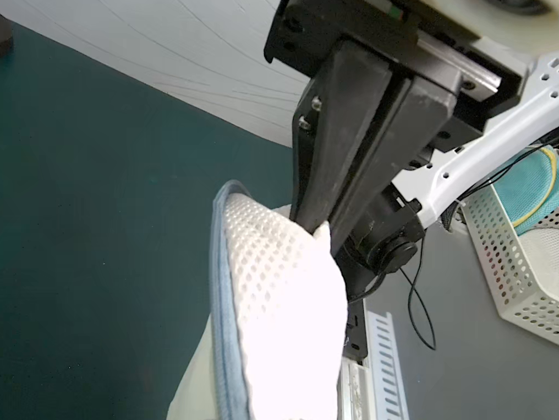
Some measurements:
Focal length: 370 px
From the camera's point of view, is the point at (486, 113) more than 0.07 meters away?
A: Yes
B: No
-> A
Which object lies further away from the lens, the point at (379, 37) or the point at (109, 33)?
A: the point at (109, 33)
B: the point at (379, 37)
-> A
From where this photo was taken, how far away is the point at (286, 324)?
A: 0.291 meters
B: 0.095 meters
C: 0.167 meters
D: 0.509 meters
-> B
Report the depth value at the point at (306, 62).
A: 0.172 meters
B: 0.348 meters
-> A
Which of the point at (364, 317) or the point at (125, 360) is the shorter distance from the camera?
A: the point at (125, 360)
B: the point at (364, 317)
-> A
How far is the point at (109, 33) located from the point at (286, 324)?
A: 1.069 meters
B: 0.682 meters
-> B
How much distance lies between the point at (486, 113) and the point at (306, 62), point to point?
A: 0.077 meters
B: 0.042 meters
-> A
